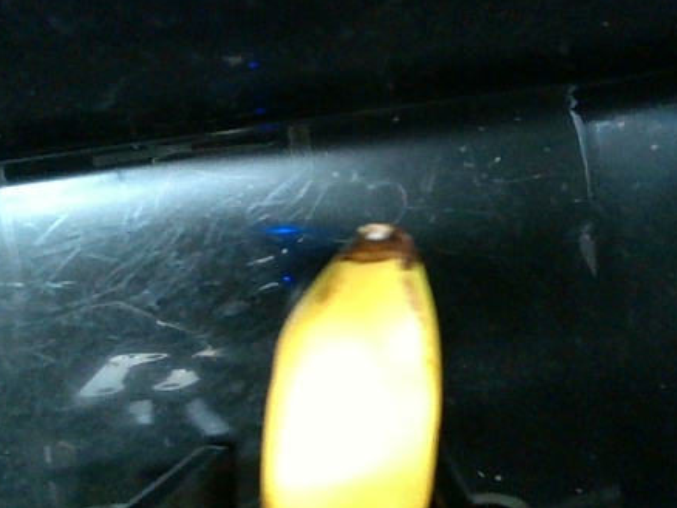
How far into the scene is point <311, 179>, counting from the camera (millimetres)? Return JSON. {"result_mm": 148}
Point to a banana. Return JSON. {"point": [354, 372]}
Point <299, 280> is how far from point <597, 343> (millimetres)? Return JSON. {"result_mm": 80}
